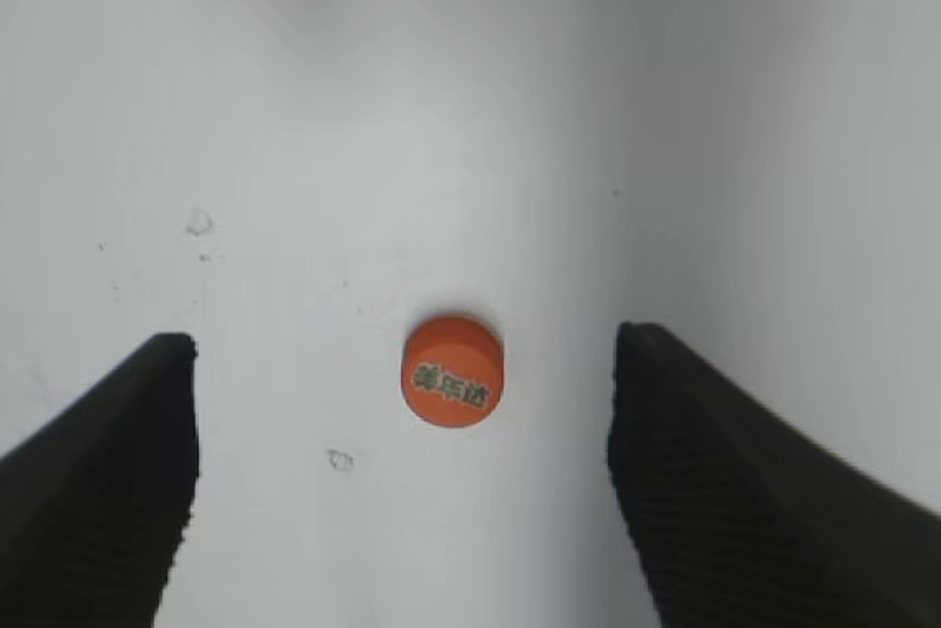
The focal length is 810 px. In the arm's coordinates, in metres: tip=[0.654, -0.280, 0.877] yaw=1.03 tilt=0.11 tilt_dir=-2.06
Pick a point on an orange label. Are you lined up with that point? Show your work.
Orange label: pixel (453, 357)
Spot straight below the gripper: (440, 165)
Error right in the image ≈ 0.005 m
Error up in the image ≈ -0.052 m
Image right, in the arm's axes = (cos(yaw), sin(yaw)) = (cos(1.03), sin(1.03)) = (0.515, 0.857)
Image up, in the arm's axes = (-sin(yaw), cos(yaw)) = (-0.857, 0.515)
Move = error right × image right + error up × image up = 0.005 × (0.515, 0.857) + (-0.052) × (-0.857, 0.515) = (0.047, -0.022) m
New position = tip + move = (0.654, -0.280) + (0.047, -0.022) = (0.701, -0.302) m
Distance to move = √(0.047² + (-0.022)²) = 0.052 m
Lined up (within 0.02 m)? 0.052 ≥ 0.02, so no
